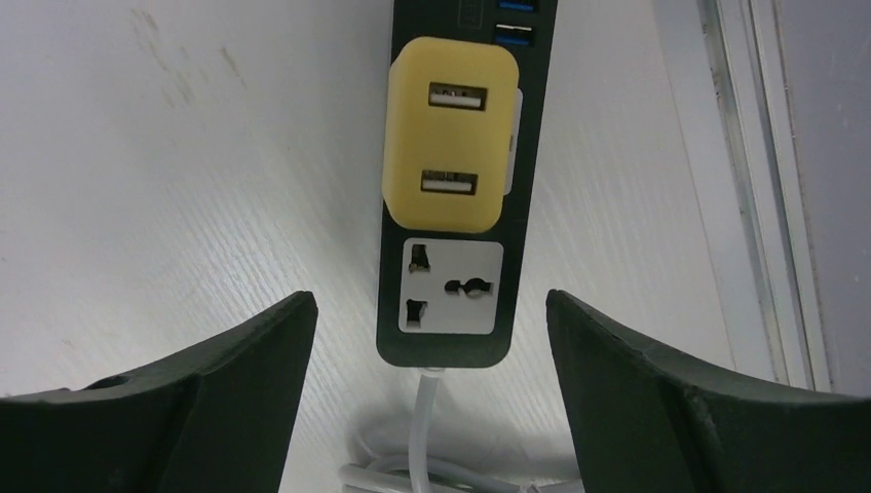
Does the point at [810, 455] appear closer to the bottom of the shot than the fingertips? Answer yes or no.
yes
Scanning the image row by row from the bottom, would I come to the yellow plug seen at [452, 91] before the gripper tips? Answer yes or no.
no
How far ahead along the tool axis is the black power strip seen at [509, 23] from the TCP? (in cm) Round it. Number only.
5
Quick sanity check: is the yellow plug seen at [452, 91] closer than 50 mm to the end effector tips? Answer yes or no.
no
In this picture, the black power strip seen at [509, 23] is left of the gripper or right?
right
